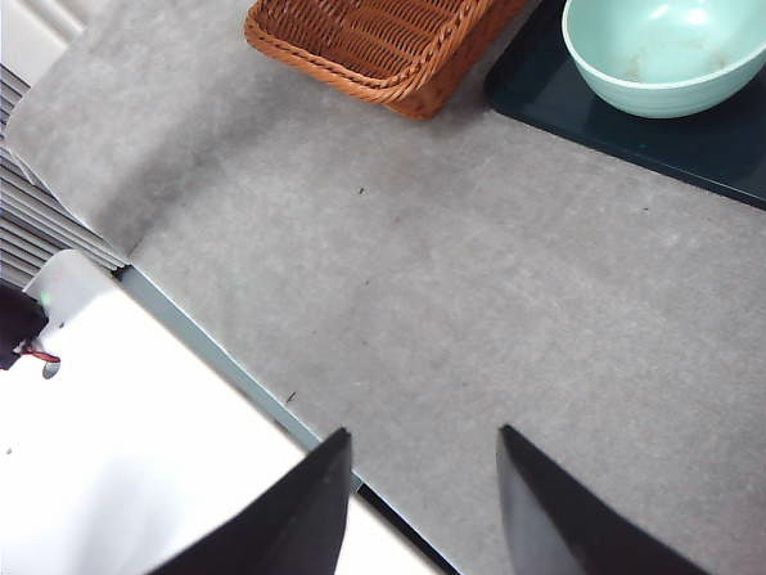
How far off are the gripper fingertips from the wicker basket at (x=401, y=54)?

Approximately 15.7 inches

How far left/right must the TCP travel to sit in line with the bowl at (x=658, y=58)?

Right by 6.0 inches

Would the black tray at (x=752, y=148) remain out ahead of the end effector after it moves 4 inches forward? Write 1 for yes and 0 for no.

1

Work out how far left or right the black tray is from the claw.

Right by 7.3 inches

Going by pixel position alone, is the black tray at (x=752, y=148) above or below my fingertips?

Above

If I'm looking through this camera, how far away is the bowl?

Approximately 14.7 inches

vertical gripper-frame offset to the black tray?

Up by 1.4 inches

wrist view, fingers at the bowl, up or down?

Up

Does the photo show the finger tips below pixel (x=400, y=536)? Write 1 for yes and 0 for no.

0

